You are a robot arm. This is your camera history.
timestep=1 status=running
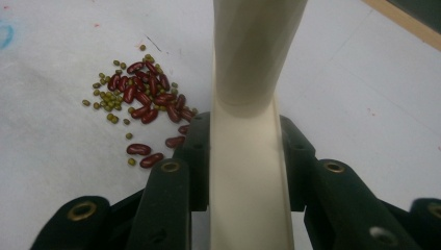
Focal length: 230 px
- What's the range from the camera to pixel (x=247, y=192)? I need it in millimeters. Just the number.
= 78
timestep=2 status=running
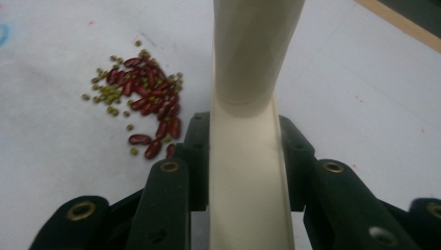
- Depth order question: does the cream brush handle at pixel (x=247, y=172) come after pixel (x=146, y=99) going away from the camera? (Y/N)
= N.
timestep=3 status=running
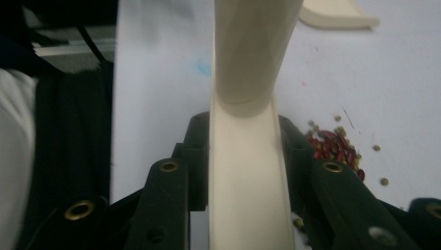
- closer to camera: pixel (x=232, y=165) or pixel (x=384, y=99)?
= pixel (x=232, y=165)
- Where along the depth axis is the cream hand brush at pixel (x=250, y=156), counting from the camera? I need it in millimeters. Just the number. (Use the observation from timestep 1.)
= 85
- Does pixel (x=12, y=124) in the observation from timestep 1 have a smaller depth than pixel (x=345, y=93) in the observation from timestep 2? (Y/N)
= Y.
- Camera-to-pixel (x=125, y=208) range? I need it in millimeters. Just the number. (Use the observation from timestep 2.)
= 66
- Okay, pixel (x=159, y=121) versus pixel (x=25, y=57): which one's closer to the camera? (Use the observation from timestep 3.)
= pixel (x=159, y=121)
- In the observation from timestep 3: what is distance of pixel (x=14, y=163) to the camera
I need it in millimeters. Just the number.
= 178
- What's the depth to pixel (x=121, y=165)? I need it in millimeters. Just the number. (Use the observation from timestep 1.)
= 151
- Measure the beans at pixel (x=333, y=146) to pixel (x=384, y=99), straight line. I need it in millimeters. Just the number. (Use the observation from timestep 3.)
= 92
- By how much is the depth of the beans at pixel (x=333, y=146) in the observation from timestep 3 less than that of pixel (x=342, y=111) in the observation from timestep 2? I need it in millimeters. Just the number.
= 37
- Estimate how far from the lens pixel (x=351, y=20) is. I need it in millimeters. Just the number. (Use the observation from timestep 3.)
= 275
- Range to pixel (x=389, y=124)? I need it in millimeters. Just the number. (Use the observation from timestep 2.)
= 230
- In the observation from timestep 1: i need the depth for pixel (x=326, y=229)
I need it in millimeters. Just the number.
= 61
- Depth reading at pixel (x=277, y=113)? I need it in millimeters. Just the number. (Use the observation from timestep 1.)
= 96
